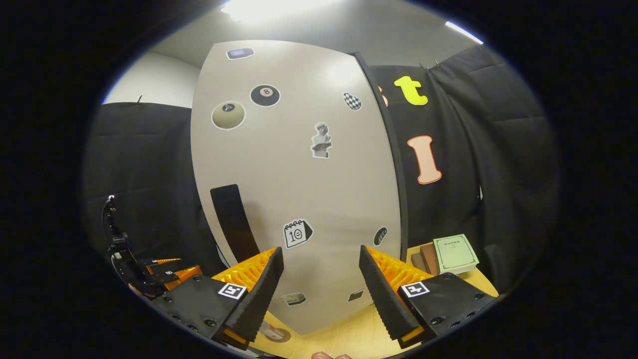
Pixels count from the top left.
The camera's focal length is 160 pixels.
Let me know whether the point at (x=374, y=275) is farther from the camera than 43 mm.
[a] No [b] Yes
b

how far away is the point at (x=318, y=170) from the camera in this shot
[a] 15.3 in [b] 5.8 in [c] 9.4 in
c

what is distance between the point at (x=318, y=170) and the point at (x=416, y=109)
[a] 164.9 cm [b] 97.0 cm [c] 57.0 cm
b

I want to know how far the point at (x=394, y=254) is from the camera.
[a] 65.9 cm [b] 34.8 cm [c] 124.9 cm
b

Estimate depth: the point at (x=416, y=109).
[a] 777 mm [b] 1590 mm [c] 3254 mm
a

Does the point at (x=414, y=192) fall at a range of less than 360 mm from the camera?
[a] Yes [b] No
b

